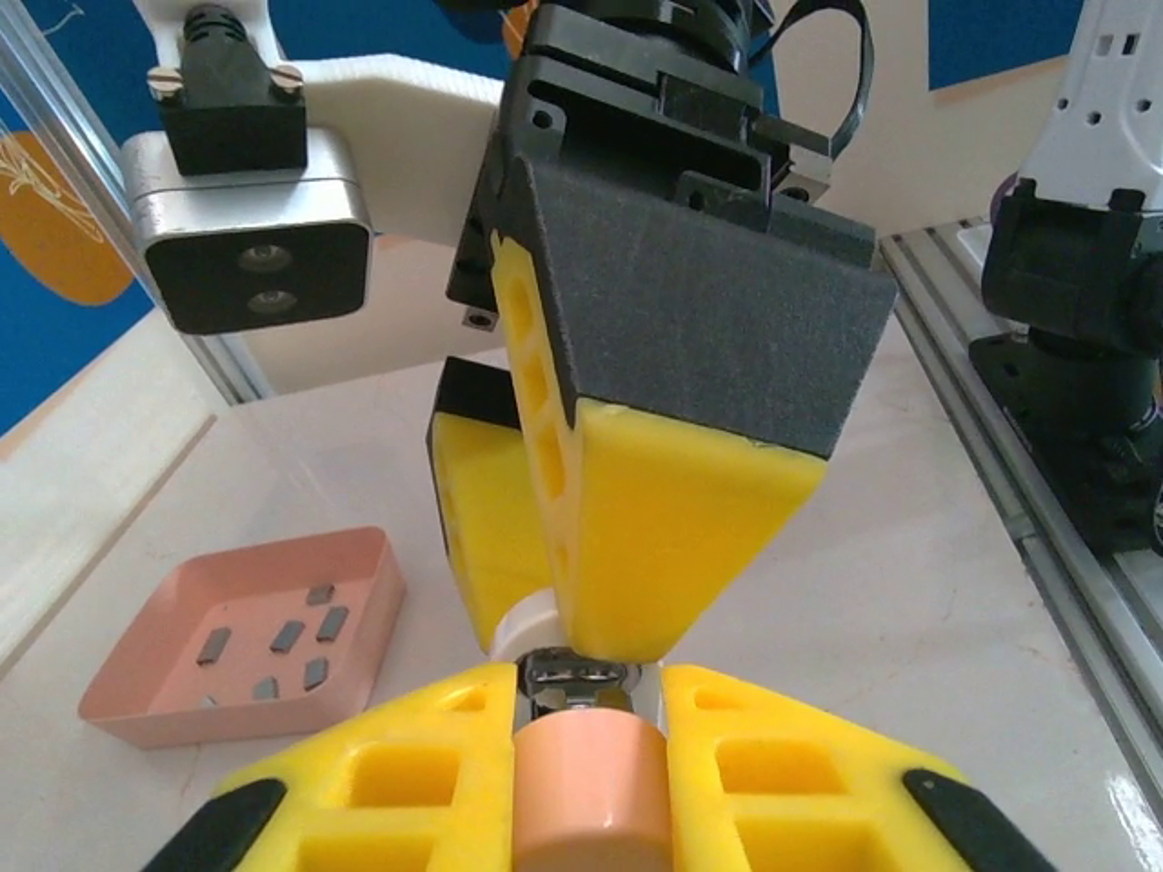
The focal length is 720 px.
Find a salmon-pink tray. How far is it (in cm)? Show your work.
Position in the image: (260, 640)
Edge pixels: (102, 667), (395, 620)
Apparent span = sqrt((395 - 102)**2 + (667 - 620)**2) = 297 px
Actual span ~ 18.6 cm
Distance from the camera = focal length * actual span / apparent span = 720 * 18.6 / 297 = 45.1 cm
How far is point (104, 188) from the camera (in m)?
0.702
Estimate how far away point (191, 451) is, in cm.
76.7
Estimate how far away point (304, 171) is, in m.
0.131
